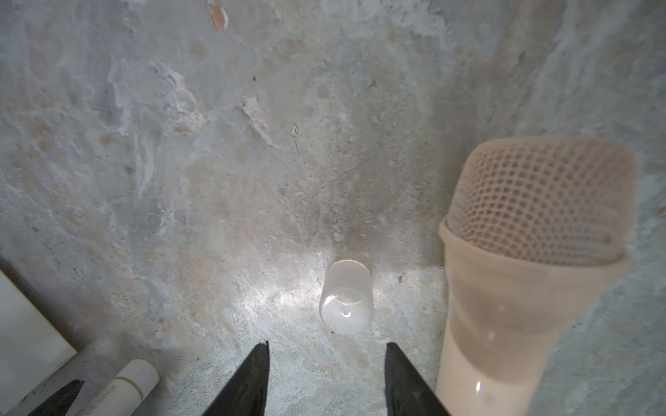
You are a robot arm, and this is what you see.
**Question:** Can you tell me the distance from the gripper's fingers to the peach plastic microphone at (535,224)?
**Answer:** ~8.4 cm

